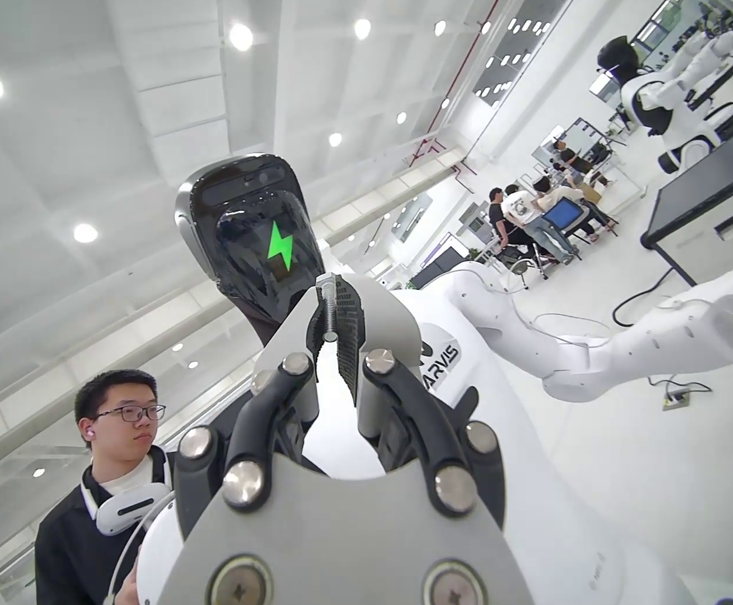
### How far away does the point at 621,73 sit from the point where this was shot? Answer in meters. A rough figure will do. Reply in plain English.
Maybe 1.3 m.

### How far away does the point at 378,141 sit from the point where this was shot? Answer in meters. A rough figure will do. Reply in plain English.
Maybe 5.7 m.

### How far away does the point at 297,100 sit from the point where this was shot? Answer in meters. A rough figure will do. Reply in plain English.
Maybe 3.9 m.

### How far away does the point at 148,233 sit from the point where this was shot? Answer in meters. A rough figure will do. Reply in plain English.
Maybe 3.8 m.

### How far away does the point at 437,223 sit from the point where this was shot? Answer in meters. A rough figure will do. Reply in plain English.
Maybe 6.9 m.

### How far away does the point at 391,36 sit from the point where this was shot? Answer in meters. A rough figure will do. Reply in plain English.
Maybe 4.1 m.

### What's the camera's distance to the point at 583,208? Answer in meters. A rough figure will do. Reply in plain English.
About 2.9 m.

